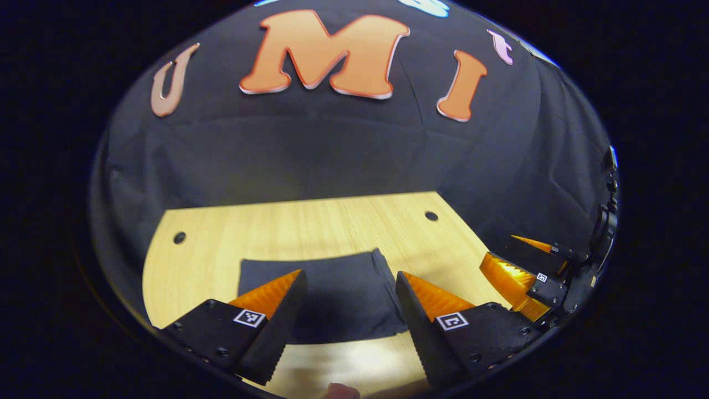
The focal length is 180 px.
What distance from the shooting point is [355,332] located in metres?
0.248

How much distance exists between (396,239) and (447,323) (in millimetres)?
422

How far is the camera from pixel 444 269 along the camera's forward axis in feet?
1.335

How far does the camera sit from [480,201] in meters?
0.667

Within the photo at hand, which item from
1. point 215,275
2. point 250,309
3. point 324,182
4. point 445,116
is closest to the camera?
point 250,309

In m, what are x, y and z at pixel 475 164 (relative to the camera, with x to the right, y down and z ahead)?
(0.427, -0.157, 0.506)

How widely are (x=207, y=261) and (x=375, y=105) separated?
2.042ft

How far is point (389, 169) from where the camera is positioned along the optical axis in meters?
0.563

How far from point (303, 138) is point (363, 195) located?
0.322 m

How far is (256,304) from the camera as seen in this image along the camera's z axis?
83 millimetres

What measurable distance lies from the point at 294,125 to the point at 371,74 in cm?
23.7

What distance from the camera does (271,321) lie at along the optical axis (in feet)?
0.224

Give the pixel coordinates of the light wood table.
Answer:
[216,249]

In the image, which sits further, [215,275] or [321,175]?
[321,175]

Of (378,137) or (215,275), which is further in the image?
(378,137)

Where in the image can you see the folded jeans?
(332, 293)

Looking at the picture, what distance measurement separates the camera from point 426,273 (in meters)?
0.389

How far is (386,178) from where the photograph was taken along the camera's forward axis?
1.941 ft

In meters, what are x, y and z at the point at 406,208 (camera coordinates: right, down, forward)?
(0.188, 0.016, 0.613)
